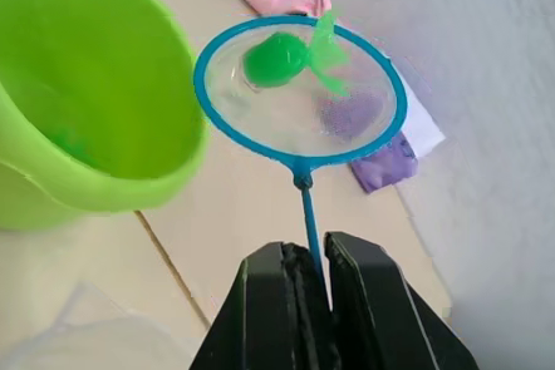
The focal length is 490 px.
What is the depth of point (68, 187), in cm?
17.3
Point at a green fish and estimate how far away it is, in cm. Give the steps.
Position in the image: (275, 62)
Edge pixels: (244, 54), (345, 54)
Size in pixels = 345 - 244 = 101 px
Actual size ≈ 3.8 cm
Distance from the camera = focal length × actual size / size in pixels = 490 × 3.8 / 101 = 18.4 cm
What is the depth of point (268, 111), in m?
0.170
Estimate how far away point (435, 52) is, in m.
0.547
